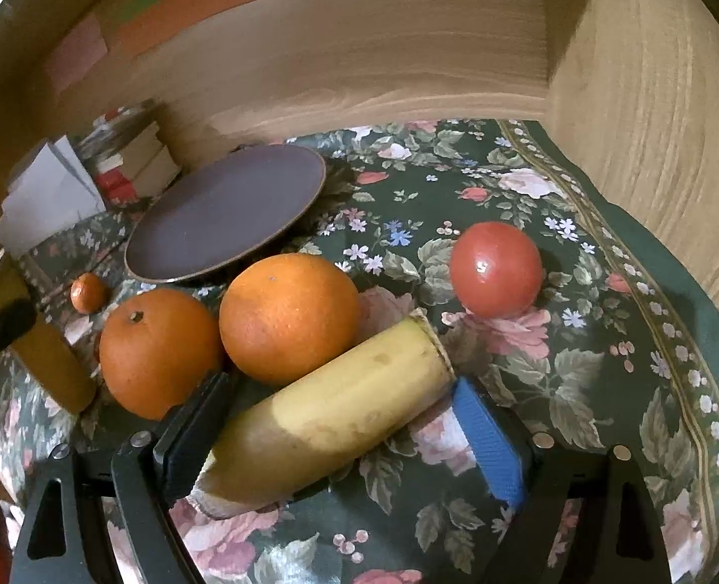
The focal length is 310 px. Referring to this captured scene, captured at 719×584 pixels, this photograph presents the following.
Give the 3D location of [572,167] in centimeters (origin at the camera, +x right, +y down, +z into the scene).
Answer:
(22.0, -12.7, 24.4)

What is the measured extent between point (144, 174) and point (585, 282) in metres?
0.47

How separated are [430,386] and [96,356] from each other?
231 mm

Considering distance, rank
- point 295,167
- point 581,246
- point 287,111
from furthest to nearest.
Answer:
point 287,111 → point 295,167 → point 581,246

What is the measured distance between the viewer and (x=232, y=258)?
0.18 metres

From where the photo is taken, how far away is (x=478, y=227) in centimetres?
13.5

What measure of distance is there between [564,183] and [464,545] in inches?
10.46

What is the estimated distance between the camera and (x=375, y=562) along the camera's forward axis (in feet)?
0.24

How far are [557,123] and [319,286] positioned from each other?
348 mm

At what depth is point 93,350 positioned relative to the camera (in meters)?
0.17

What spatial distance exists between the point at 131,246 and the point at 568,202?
0.37 metres

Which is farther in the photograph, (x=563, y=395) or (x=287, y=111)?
(x=287, y=111)

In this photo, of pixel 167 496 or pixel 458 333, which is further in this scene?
pixel 458 333

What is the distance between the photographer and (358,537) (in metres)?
0.08

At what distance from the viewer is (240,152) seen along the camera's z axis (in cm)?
30.0

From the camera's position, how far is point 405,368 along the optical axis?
0.322ft

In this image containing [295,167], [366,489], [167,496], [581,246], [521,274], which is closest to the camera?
[167,496]

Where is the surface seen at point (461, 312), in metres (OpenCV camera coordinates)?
(0.053, 0.010, 0.154)

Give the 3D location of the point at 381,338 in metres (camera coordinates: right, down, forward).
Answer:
(0.008, 0.016, 0.108)

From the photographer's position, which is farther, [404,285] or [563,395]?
[404,285]

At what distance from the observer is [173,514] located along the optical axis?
92 millimetres

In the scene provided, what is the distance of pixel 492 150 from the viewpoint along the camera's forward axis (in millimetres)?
280

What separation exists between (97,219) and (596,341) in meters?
0.47
